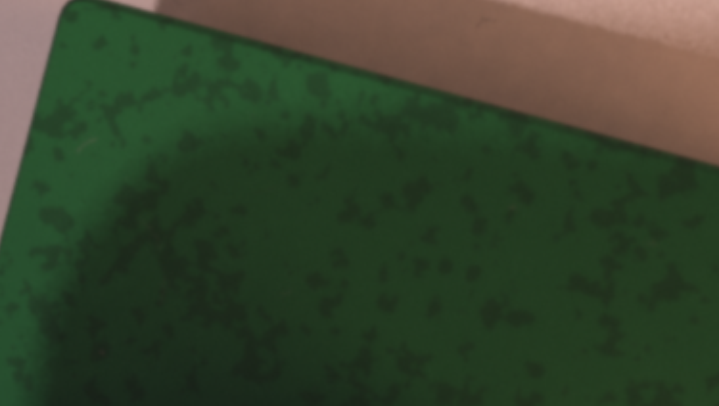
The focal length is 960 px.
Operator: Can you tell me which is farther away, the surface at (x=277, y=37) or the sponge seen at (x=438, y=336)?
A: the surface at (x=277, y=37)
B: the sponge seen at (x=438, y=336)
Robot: A: the surface at (x=277, y=37)
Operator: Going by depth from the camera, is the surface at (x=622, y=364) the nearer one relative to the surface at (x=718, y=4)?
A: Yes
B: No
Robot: A: Yes
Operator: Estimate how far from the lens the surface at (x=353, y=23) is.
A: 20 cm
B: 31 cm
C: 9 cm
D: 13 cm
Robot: D: 13 cm
